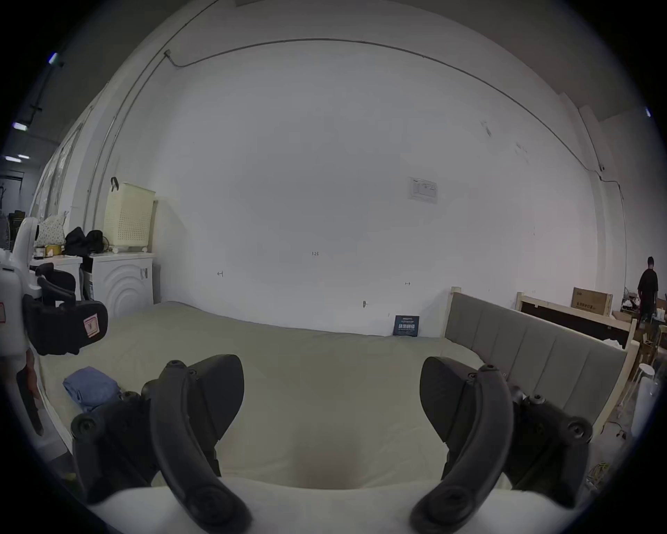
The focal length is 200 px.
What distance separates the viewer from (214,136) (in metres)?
1.137

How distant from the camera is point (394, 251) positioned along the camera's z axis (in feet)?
3.976

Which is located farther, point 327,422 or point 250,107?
point 250,107

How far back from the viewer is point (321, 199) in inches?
46.69

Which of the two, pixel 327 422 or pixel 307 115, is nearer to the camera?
pixel 327 422

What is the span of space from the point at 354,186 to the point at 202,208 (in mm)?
1079

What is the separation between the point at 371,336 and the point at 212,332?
3.005ft

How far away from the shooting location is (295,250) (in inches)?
47.19

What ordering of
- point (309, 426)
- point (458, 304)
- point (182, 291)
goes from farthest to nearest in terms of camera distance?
point (182, 291)
point (458, 304)
point (309, 426)

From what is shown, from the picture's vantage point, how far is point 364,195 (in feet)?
3.903

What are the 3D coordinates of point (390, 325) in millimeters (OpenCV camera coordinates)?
(376, 381, 1235)

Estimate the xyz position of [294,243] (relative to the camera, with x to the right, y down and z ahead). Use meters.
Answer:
(-0.240, -0.147, 1.197)

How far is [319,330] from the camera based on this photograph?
1.225 metres

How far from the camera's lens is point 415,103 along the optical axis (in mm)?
1152

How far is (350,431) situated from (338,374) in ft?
0.961

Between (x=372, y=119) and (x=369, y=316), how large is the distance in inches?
54.52

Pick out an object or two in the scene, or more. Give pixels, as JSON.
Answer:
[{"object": "blue shirt", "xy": [92, 386]}, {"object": "person", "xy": [648, 285]}]

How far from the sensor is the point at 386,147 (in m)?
1.173
